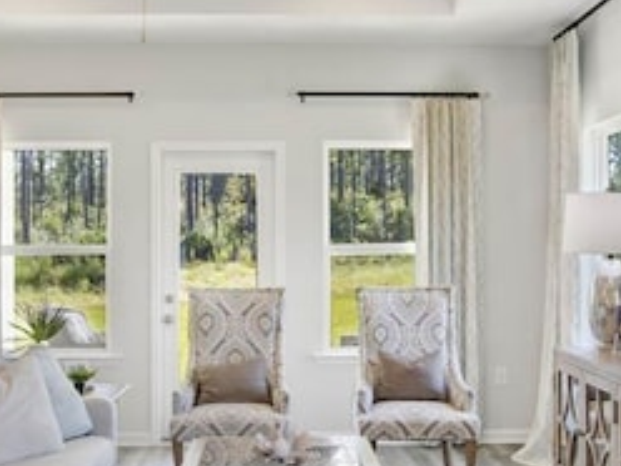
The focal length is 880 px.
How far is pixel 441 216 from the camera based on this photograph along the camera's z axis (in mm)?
5983

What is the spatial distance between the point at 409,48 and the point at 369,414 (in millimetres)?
2673

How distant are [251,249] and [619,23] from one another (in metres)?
2.74

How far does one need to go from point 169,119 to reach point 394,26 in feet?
5.41

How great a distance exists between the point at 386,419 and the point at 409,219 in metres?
1.94

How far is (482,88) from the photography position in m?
6.14

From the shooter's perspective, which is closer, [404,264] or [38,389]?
[38,389]

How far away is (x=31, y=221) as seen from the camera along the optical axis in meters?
6.11

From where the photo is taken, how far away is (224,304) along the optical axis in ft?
17.0

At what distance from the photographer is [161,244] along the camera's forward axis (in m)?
6.05

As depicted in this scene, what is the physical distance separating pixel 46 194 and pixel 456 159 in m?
2.83

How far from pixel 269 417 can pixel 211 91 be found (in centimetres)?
249

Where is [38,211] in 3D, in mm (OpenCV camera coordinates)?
(-1893, -145, 6102)

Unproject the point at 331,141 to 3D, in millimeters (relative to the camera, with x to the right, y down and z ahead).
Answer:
(141, -625, 6112)

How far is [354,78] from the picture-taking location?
6.10m

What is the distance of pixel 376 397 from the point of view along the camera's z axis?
505 cm

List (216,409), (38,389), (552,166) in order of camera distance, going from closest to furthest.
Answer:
(38,389)
(216,409)
(552,166)

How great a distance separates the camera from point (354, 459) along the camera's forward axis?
3.46 m

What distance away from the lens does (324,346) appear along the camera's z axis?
610cm

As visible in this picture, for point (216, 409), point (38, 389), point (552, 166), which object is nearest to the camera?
point (38, 389)

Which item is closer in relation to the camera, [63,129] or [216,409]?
[216,409]

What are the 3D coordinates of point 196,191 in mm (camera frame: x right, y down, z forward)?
(-797, -284, 6138)

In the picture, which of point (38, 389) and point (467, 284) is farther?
point (467, 284)
